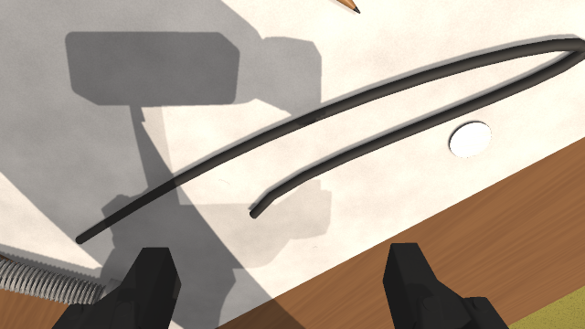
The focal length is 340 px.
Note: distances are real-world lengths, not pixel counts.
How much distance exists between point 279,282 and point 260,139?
0.141 meters

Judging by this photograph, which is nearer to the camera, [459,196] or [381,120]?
[381,120]

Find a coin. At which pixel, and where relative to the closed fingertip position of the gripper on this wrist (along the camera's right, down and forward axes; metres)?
(470,139), offset (0.112, -0.055, 0.072)

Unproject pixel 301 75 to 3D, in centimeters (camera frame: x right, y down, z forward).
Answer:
(0.5, -4.8, 18.1)

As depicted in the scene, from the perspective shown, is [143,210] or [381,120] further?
[143,210]

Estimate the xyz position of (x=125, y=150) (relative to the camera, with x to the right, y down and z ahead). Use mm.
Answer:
(-101, -9, 205)

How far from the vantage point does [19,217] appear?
0.233m

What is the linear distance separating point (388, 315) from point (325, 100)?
0.227 meters

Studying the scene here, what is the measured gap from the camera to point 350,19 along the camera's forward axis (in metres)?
0.166

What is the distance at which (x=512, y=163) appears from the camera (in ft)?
0.712

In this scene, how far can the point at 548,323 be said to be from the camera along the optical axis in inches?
69.38

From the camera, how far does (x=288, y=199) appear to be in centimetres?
23.0

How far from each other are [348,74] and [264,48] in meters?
0.047

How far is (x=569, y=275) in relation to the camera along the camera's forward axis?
28.5 cm

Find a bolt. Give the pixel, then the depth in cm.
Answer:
[51, 284], 24.5 cm

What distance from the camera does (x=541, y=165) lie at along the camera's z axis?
22.0cm

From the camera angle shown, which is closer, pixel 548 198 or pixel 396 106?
pixel 396 106

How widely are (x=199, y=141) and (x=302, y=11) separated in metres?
0.094

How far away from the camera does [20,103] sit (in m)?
0.187
